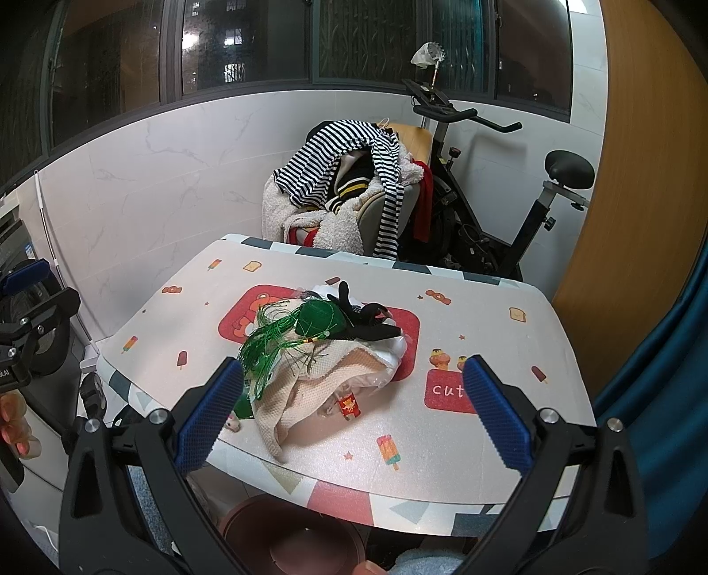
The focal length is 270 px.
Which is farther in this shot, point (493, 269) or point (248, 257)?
point (493, 269)

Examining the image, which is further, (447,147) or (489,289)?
(447,147)

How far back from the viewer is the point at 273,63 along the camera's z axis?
101.1 centimetres

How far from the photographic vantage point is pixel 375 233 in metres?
0.87

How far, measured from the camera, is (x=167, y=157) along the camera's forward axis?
86.5cm

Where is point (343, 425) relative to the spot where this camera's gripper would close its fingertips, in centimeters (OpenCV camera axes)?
(-1.7, 16.2, 21.5)

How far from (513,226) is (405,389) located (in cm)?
113.6

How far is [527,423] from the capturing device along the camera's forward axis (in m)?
0.07

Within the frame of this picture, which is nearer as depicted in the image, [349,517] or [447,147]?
[349,517]

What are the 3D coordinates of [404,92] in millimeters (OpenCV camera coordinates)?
(301, -1142, 1318)

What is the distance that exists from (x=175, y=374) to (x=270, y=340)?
0.23 metres

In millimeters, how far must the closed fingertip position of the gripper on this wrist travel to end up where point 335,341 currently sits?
242

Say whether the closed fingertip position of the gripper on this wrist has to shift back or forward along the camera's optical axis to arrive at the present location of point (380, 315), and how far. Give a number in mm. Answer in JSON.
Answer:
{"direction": "forward", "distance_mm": 263}

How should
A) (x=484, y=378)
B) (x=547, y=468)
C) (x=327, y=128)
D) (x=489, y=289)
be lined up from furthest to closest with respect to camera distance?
(x=327, y=128)
(x=489, y=289)
(x=484, y=378)
(x=547, y=468)

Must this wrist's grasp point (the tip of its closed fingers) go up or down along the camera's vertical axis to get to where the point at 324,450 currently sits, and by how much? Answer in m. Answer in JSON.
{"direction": "down", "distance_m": 0.186}

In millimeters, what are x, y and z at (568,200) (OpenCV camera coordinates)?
(921, -358, 862)

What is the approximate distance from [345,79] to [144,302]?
161.1 centimetres

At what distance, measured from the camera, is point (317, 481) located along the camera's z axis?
0.28 metres

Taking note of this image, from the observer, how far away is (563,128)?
75.5cm

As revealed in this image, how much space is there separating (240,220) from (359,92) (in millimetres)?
898

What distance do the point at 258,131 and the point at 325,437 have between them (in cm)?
120.1

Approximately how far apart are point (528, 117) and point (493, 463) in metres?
1.32

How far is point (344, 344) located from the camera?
0.35m

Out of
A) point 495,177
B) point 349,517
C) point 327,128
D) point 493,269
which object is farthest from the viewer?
point 495,177

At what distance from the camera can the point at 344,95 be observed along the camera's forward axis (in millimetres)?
1138

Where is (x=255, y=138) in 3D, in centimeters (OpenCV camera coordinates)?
(-44.2, -65.4, 104.3)

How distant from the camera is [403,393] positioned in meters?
0.39
